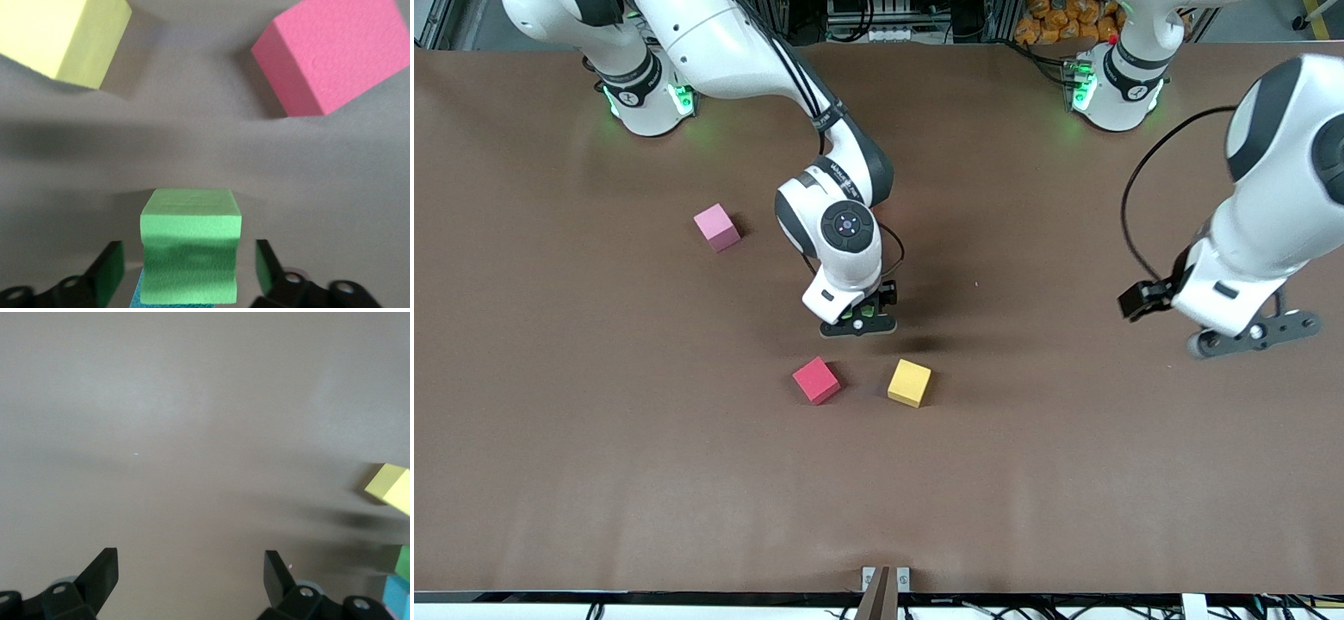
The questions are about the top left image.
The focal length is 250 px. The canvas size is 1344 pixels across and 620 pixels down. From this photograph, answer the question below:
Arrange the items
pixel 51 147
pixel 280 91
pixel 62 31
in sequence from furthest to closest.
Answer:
1. pixel 51 147
2. pixel 280 91
3. pixel 62 31

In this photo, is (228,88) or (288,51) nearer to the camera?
(288,51)

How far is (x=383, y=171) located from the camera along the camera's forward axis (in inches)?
8.08

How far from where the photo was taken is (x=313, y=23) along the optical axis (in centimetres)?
12.9

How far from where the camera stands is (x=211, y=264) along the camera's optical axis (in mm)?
146

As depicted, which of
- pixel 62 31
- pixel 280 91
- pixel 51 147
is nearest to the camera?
pixel 62 31

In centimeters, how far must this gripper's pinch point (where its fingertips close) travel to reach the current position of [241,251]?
6.8

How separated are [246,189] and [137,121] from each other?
0.342 ft

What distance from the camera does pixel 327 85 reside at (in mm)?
134

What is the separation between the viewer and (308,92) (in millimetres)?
139

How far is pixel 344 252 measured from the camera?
0.21 meters

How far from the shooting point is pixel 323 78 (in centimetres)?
13.3

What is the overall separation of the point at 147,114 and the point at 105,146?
0.04m

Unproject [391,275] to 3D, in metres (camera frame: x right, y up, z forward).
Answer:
(0.164, -0.107, 0.218)

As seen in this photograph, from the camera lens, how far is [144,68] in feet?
0.62

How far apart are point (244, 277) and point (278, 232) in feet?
0.16

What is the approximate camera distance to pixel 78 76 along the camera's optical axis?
14.8cm

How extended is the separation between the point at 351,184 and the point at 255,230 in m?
0.09

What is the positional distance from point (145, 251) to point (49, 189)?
11.2cm

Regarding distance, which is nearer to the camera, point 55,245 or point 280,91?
point 280,91

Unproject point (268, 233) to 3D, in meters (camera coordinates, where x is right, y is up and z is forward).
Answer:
(0.053, -0.067, 0.211)

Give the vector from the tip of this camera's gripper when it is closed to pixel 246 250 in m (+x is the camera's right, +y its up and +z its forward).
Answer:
(0.045, -0.022, 0.049)

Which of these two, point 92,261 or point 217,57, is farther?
point 92,261

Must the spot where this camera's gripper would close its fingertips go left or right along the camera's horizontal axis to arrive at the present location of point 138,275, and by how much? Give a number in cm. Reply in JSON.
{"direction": "left", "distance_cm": 4.8}

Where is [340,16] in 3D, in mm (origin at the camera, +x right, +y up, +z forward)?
(70, 73, 129)

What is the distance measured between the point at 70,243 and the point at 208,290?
132 millimetres

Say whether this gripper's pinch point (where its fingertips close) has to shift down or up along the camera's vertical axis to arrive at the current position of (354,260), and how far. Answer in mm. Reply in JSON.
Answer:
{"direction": "down", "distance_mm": 33}
